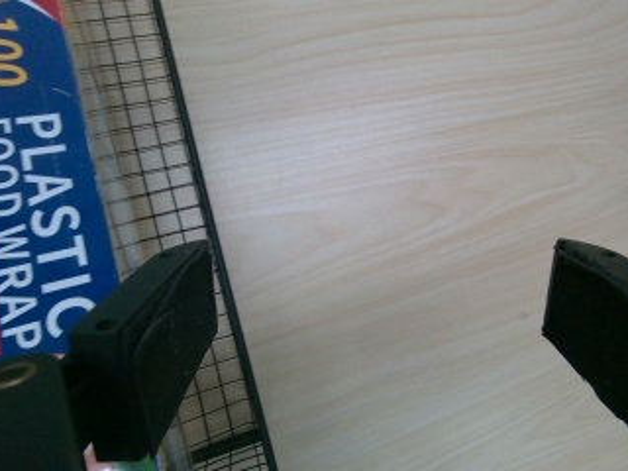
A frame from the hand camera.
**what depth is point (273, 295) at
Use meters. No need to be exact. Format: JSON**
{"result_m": 0.25}

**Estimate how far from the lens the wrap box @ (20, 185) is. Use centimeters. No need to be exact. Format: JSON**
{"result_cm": 15}

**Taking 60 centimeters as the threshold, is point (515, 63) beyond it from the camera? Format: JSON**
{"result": false}

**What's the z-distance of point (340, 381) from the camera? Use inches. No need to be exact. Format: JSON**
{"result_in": 10}

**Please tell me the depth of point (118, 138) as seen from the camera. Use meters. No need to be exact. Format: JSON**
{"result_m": 0.24}

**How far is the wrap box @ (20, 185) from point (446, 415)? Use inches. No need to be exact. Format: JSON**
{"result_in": 10}

